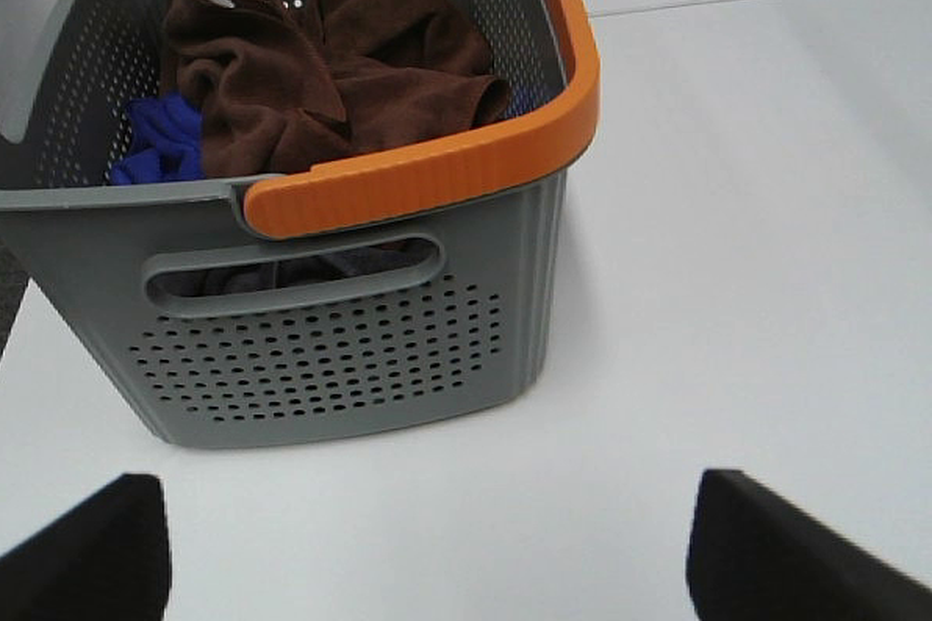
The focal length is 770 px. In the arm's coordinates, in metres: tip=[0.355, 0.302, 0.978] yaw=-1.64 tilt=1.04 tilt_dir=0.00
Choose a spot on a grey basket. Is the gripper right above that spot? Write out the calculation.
Grey basket: at (355, 351)
Spot straight below the gripper: below the image
Gap right in the image: about -0.050 m
Gap up in the image: about 0.165 m
Image right, in the arm's axes = (cos(yaw), sin(yaw)) = (cos(-1.64), sin(-1.64)) = (-0.069, -0.998)
Image up, in the arm's axes = (-sin(yaw), cos(yaw)) = (0.998, -0.069)
Move = gap right * image right + gap up * image up = -0.050 * (-0.069, -0.998) + 0.165 * (0.998, -0.069) = (0.168, 0.039) m
Goal = tip + move = (0.355, 0.302) + (0.168, 0.039) = (0.523, 0.341) m
Distance to move = sqrt(0.168^2 + 0.039^2) = 0.172 m
Lined up (within 0.02 m)? 0.172 >= 0.02, so no
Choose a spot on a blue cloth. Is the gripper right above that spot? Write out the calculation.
Blue cloth: at (158, 138)
Spot straight below the gripper: below the image
Gap right in the image: about -0.182 m
Gap up in the image: about 0.334 m
Image right, in the arm's axes = (cos(yaw), sin(yaw)) = (cos(-1.64), sin(-1.64)) = (-0.069, -0.998)
Image up, in the arm's axes = (-sin(yaw), cos(yaw)) = (0.998, -0.069)
Move = gap right * image right + gap up * image up = -0.182 * (-0.069, -0.998) + 0.334 * (0.998, -0.069) = (0.346, 0.159) m
Goal = tip + move = (0.355, 0.302) + (0.346, 0.159) = (0.701, 0.461) m
Distance to move = sqrt(0.346^2 + 0.159^2) = 0.381 m
Lined up (within 0.02 m)? 0.381 >= 0.02, so no
